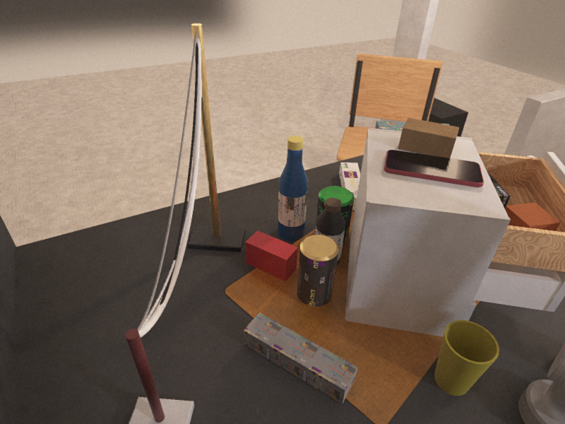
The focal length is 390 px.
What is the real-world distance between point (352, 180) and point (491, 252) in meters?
0.49

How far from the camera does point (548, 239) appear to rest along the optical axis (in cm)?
52.8

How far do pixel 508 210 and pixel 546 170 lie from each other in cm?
15.6

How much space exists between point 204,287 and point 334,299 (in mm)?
247

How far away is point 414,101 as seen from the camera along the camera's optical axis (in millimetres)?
2042

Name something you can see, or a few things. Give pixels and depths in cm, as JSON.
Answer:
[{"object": "block", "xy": [271, 255], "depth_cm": 74.0}, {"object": "can", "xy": [316, 270], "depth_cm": 64.8}, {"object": "box", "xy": [428, 138], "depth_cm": 63.6}]

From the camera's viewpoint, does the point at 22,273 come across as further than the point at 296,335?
Yes

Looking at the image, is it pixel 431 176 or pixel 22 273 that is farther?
pixel 22 273

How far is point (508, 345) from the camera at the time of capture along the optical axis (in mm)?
655

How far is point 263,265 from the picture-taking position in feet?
2.52

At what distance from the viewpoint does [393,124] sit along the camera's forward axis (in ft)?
2.87

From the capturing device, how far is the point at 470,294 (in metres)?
0.60

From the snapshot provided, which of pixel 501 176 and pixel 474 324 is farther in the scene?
pixel 501 176

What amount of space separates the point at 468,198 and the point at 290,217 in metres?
0.37

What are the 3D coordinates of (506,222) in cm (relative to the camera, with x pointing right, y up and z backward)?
(29.6, -1.4, -51.4)

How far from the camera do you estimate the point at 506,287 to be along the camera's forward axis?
58.9 cm

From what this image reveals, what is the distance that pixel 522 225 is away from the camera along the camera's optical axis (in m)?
0.56

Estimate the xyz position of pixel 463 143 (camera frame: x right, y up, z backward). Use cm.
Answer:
(32.2, 12.1, -69.1)
